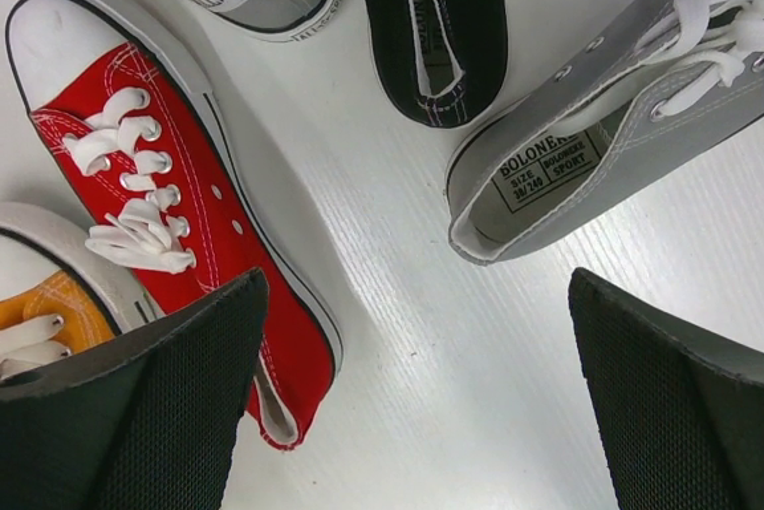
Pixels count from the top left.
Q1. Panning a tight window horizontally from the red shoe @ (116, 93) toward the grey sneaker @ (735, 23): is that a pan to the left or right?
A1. right

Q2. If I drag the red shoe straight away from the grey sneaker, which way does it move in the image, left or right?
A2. left

